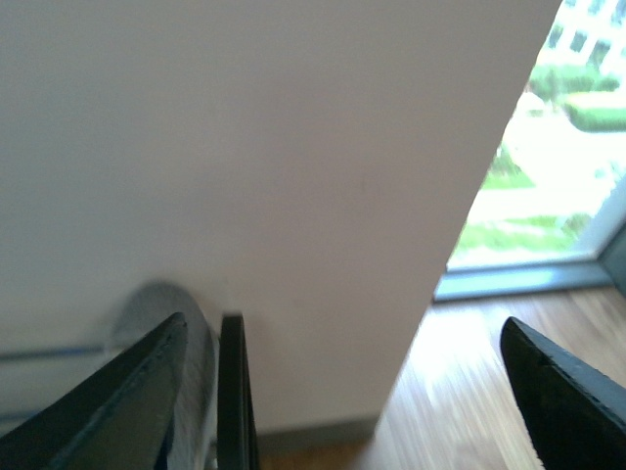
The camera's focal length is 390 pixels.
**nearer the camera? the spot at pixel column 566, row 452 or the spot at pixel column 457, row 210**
spot at pixel column 566, row 452

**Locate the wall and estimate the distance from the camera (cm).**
column 294, row 147, 29.9 centimeters

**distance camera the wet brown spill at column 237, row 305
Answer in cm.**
not in the image

